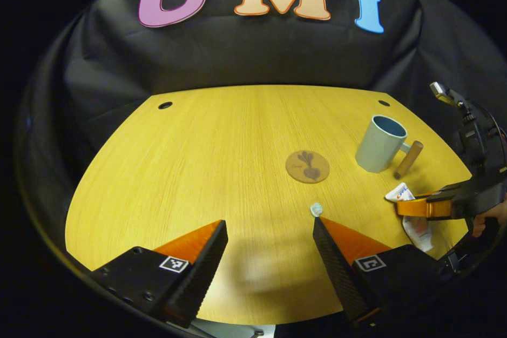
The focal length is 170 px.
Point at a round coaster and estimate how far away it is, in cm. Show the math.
Location: (306, 164)
Edge pixels: (285, 166), (329, 166)
Span in the image = 329 - 285 = 44 px
Real span ≈ 8.0 cm
Distance from the camera = focal length × real span / span in the image = 170 × 8.0 / 44 = 30.9 cm
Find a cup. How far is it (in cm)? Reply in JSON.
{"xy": [385, 136], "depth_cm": 23.7}
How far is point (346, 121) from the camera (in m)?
0.443
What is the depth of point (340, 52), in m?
0.548
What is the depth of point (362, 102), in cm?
56.6
